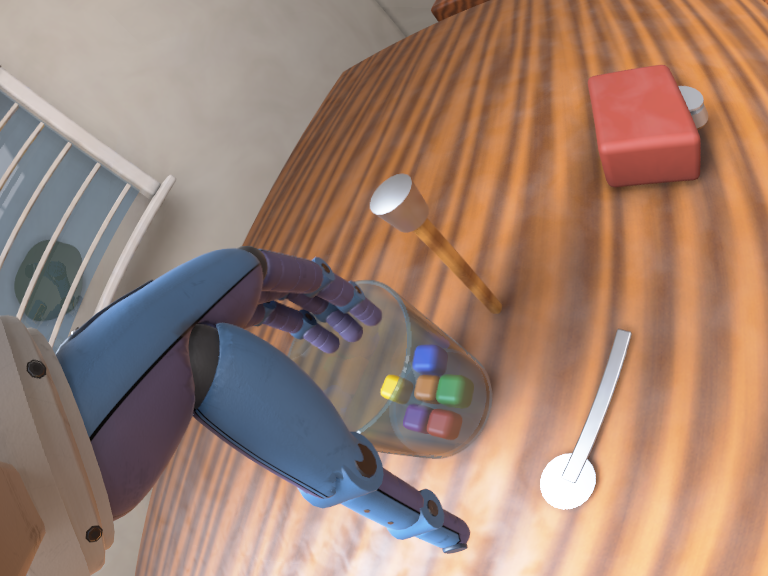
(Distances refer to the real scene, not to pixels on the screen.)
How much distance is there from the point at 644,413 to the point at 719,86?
34.6cm

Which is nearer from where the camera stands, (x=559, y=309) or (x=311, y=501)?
(x=311, y=501)

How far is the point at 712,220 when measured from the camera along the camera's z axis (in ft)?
0.626

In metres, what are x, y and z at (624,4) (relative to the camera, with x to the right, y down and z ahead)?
(0.382, -0.451, 0.348)

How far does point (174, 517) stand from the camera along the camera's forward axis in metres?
0.443

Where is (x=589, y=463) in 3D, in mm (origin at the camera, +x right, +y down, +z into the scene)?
(132, 112, 184)

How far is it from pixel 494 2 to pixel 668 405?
0.844 meters

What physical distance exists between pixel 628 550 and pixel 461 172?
1.299 ft

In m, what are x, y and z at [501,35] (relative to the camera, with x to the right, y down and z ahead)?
(0.210, -0.451, 0.505)

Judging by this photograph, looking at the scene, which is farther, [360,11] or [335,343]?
[360,11]

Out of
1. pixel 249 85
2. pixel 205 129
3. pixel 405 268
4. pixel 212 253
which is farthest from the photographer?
pixel 249 85

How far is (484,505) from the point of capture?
215mm

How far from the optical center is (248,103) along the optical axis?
1280 millimetres

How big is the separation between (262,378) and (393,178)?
14.1 cm

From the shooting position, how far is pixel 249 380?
0.079 meters

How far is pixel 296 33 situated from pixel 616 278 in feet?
6.088

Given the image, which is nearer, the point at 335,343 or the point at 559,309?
the point at 335,343

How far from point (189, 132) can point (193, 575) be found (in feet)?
4.329

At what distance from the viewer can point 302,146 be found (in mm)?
796

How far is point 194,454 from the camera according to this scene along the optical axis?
0.481 m

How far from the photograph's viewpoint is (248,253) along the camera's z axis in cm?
12.3

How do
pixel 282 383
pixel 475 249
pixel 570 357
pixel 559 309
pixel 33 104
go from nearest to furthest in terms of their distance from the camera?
pixel 282 383 < pixel 570 357 < pixel 559 309 < pixel 475 249 < pixel 33 104

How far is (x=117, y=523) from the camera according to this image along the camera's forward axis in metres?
0.807
